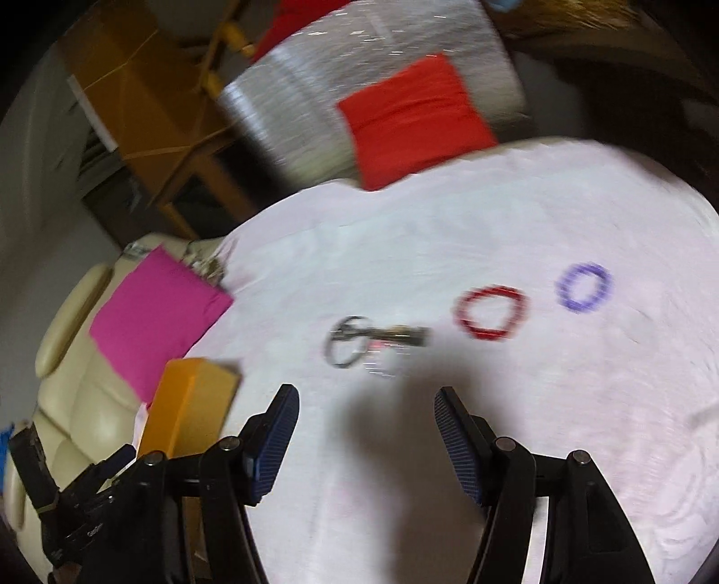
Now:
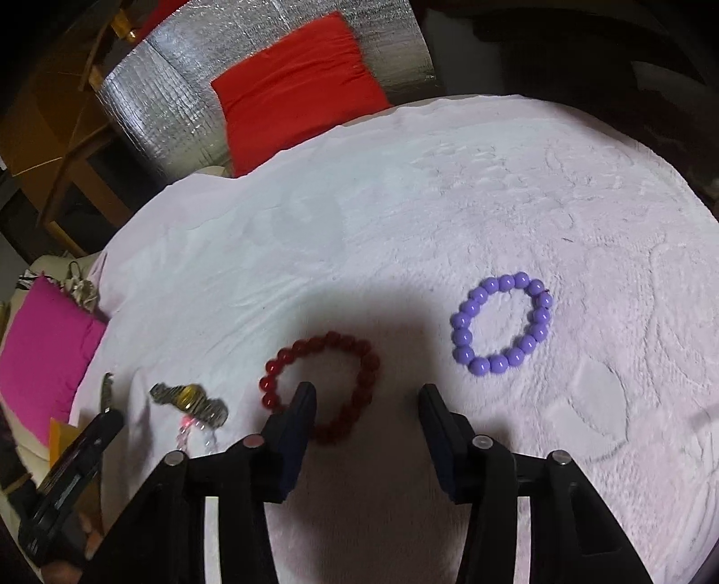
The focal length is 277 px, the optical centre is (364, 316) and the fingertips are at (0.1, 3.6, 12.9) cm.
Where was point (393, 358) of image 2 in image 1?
[533, 302]
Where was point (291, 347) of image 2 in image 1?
[477, 291]
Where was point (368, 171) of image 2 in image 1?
[499, 199]
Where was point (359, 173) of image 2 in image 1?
[493, 200]
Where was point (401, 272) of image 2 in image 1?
[532, 261]
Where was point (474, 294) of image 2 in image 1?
[573, 275]
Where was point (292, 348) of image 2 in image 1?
[478, 292]
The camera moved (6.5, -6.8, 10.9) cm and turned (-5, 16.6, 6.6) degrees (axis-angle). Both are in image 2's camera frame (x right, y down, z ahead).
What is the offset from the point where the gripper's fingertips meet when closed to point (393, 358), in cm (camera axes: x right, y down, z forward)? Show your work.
In image 1: (533, 302)
Lens distortion: too large to triangulate
Estimated depth ≈ 13.9 cm
Right of the camera = (x − centre x) × depth ÷ focal length = (393 − 364) × 13.9 ÷ 277 = 1.5 cm
Down from the camera = (y − centre y) × depth ÷ focal length = (358 − 316) × 13.9 ÷ 277 = 2.1 cm
From the fingertips = (right, down, depth) − fingertips = (1.5, 2.1, 13.9) − (0.1, 3.6, 12.9) = (1.4, -1.5, 1.0) cm
Would the fingertips close on that exact spot? maybe
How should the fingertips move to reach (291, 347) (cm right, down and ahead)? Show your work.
In image 1: (477, 291)
Lens distortion: too large to triangulate
Estimated depth ≈ 15.3 cm
Right of the camera = (x − centre x) × depth ÷ focal length = (291 − 364) × 15.3 ÷ 277 = -4.0 cm
Down from the camera = (y − centre y) × depth ÷ focal length = (347 − 316) × 15.3 ÷ 277 = 1.7 cm
From the fingertips = (right, down, depth) − fingertips = (-4.0, 1.7, 15.3) − (0.1, 3.6, 12.9) = (-4.1, -1.9, 2.4) cm
Would the fingertips close on that exact spot? no
